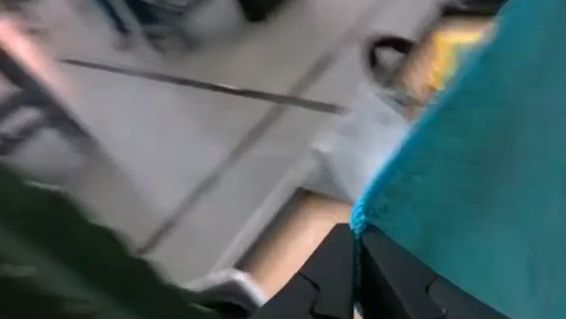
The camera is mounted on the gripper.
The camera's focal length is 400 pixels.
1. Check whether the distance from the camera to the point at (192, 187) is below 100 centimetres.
no
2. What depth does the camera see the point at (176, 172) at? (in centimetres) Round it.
242 centimetres
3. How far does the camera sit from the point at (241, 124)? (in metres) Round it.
2.54 metres
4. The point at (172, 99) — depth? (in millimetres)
3104 millimetres
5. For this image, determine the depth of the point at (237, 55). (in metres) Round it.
3.25 metres
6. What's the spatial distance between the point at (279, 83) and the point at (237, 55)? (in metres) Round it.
0.70 metres
